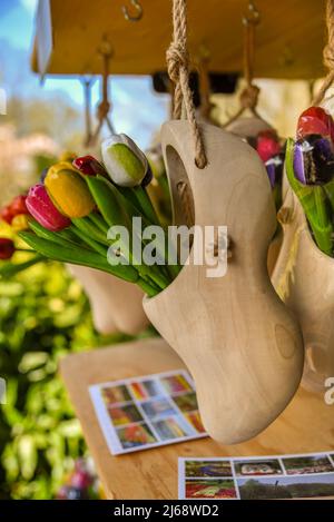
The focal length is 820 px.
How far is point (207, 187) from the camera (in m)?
0.631
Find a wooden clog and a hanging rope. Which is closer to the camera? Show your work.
Wooden clog: at (235, 302), depth ≈ 64.4 cm
Hanging rope: at (104, 95), depth ≈ 98.7 cm
Compare the depths: 64.4 < 98.7
Answer: wooden clog
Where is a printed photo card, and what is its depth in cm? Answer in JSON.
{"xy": [147, 411], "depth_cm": 93.6}
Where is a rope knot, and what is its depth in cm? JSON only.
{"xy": [176, 60], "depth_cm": 62.6}
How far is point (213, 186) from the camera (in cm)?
63.2
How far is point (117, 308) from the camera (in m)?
0.972
